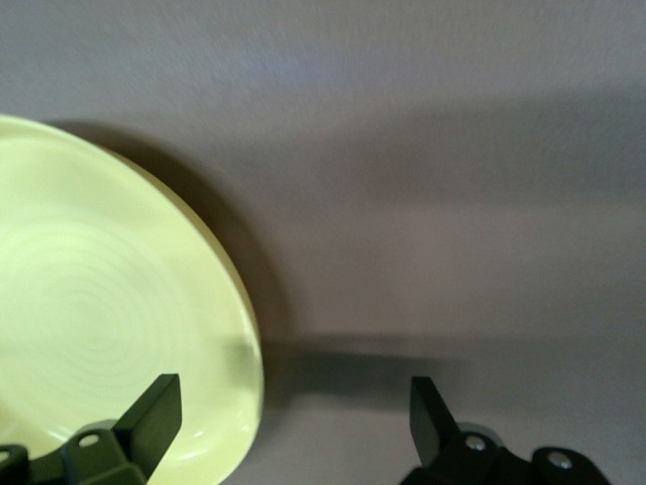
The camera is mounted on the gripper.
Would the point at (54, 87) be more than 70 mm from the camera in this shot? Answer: yep
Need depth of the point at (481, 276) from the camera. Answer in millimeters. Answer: roughly 139 mm
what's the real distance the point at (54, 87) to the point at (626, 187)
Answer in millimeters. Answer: roughly 200 mm
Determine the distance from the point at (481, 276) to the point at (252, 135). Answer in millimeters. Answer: roughly 95 mm
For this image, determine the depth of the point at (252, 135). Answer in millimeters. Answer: roughly 136 mm
